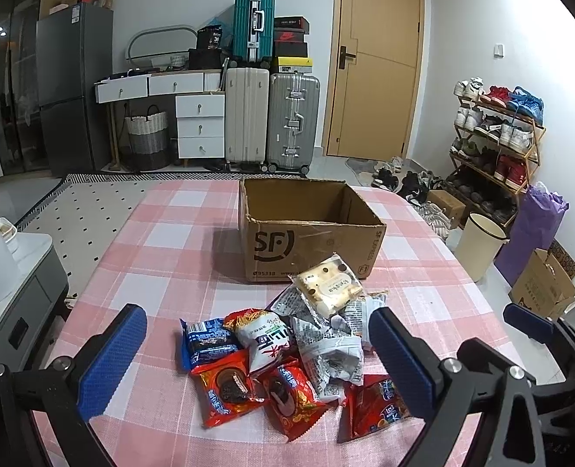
Prompt: Which of the spot at pixel column 377, row 85 and the spot at pixel column 108, row 188 is the camera farther from?
Response: The spot at pixel column 377, row 85.

Prompt: Report the depth value at the spot at pixel column 207, row 132.
Response: 2.14 meters.

Prompt: Which one's further back, the spot at pixel column 394, row 30 or the spot at pixel column 389, row 426?
Response: The spot at pixel column 394, row 30.

Prompt: Please report the distance between the lens and the spot at pixel column 190, row 153.
Response: 2.24 meters.

Prompt: What's the z-distance of the spot at pixel column 105, row 83 from the camera?
Response: 1.67 meters.

Prompt: Distance between the spot at pixel column 377, row 85 and the spot at pixel column 207, row 132 please
Response: 1.90 meters.

